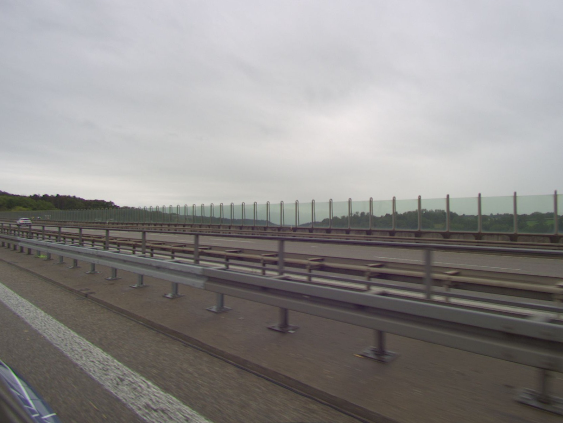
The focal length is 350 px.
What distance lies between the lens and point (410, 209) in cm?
2518

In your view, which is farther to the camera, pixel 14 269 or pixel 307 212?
pixel 307 212

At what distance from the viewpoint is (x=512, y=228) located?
20687 millimetres

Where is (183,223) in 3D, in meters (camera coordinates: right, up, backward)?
(-13.06, -1.51, -47.53)

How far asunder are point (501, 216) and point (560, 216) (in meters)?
2.96

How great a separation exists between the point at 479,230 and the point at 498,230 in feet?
3.56

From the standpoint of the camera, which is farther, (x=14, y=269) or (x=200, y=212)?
(x=200, y=212)

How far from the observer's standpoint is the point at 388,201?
2645 centimetres

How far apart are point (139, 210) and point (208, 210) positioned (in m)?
18.9

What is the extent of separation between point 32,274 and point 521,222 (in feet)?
77.1

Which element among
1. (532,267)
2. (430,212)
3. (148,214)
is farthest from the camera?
(148,214)

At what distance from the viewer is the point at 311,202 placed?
104 feet

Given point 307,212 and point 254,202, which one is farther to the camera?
point 254,202

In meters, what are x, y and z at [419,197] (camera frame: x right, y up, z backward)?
(10.02, 0.98, -24.91)

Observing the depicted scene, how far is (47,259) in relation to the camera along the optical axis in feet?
38.6

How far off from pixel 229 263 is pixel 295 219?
68.1 ft

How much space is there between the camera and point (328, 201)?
30.4m

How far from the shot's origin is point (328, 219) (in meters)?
30.3

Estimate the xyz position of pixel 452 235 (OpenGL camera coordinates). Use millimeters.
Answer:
(11467, -1582, -22992)

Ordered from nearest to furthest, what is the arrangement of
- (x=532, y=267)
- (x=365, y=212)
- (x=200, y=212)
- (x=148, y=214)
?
(x=532, y=267)
(x=365, y=212)
(x=200, y=212)
(x=148, y=214)

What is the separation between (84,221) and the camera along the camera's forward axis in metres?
74.6

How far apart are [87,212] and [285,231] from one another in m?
57.0

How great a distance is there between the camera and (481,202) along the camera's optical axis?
22.0m
